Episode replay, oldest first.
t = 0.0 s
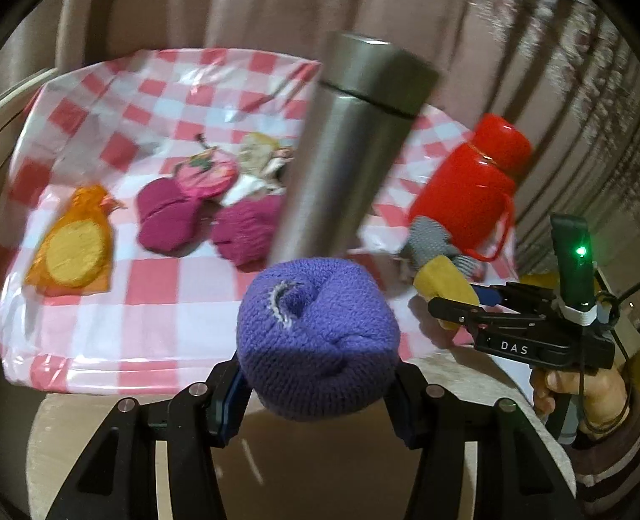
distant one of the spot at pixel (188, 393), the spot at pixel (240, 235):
The spot at pixel (240, 235)
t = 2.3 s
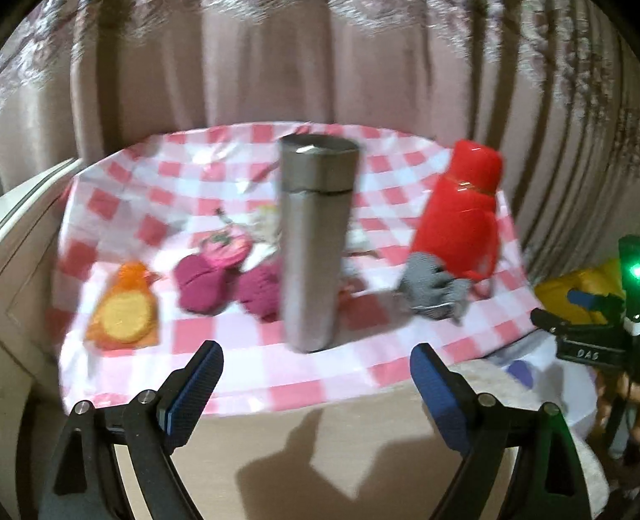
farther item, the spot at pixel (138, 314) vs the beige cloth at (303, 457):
The spot at pixel (138, 314)
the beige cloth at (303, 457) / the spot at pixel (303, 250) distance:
7.0 inches
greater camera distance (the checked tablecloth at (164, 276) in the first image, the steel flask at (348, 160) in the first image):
The checked tablecloth
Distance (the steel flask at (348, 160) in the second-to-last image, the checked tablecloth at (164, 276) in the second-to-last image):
7.8 inches
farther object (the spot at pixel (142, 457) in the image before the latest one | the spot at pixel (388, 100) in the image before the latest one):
The spot at pixel (388, 100) in the image before the latest one
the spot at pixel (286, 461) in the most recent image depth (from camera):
6.7 inches
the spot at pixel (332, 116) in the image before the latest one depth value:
4.3 inches
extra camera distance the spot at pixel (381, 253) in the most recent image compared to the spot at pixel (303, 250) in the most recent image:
9.7 inches
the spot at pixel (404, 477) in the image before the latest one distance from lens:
5.8 inches
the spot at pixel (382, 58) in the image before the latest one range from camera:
3.3 inches
